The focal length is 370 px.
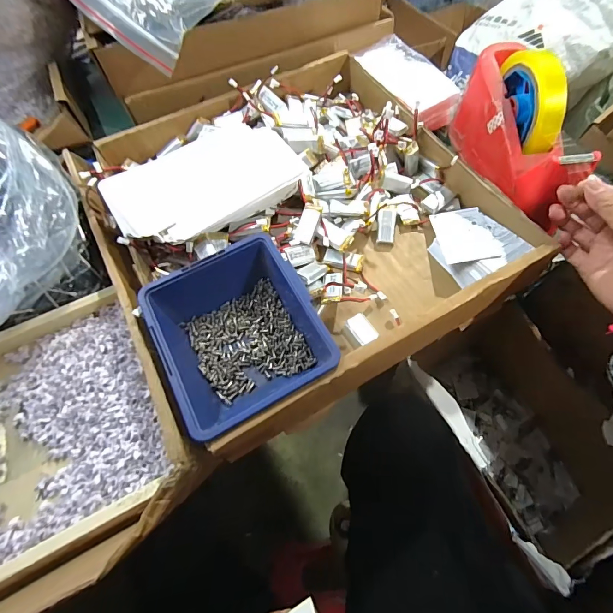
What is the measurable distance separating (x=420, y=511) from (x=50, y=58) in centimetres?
75.3

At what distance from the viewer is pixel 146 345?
0.313 meters

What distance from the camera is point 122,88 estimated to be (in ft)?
1.475

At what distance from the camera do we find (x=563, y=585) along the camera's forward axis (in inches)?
21.36

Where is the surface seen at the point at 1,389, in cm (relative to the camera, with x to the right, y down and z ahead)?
(-26.7, 7.2, 34.9)

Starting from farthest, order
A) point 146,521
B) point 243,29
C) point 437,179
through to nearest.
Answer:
1. point 243,29
2. point 437,179
3. point 146,521

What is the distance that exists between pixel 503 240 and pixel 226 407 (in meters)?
0.304

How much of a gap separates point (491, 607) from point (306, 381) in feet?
1.118

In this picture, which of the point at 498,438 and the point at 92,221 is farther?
the point at 498,438

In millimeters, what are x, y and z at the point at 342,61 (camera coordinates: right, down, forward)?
(48, -326, 470)

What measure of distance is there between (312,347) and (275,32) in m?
0.427

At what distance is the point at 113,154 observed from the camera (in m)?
0.434

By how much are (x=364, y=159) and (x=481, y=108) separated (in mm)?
136

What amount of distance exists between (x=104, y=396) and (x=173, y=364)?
83 mm

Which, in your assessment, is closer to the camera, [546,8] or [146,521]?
[146,521]

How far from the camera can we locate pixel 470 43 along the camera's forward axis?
949mm

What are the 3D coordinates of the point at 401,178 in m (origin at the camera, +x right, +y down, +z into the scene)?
(0.109, -0.147, 0.407)

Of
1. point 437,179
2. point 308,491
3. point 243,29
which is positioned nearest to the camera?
point 437,179

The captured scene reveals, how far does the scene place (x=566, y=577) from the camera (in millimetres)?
542

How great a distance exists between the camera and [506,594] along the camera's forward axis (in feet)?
1.324

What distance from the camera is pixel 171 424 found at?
11.14 inches

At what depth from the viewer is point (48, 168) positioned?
33.3cm

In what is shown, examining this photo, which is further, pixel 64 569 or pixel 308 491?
pixel 308 491
